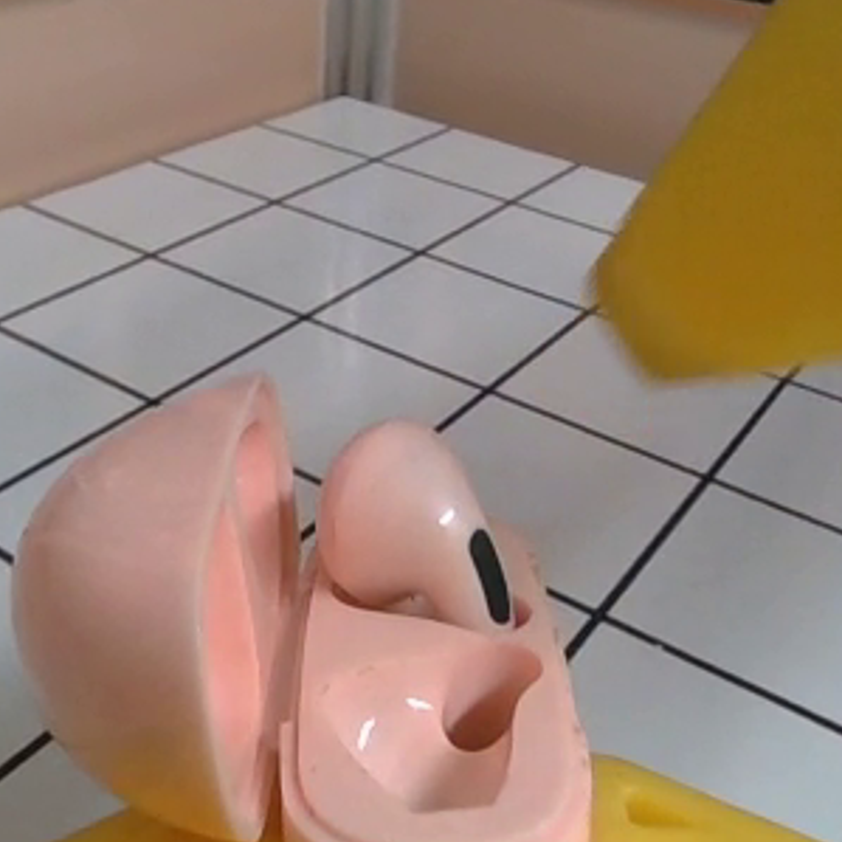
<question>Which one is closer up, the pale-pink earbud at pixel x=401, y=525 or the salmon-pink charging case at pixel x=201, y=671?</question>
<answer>The salmon-pink charging case, I think.</answer>
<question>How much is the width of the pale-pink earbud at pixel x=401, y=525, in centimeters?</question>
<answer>About 1.3 cm, judging by the image.</answer>
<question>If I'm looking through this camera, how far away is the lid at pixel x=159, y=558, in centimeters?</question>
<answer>That's 6.6 cm.</answer>
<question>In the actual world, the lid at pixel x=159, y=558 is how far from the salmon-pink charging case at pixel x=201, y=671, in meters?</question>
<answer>Roughly 0.008 m in a straight line.</answer>
